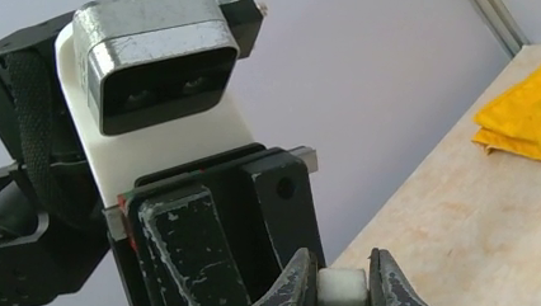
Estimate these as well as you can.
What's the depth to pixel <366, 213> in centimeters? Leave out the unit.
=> 85.5
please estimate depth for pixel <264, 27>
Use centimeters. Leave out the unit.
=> 80.0
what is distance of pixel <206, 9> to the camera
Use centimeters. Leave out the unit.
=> 17.3
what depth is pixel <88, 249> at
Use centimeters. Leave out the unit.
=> 29.4
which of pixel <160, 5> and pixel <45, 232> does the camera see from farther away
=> pixel <45, 232>
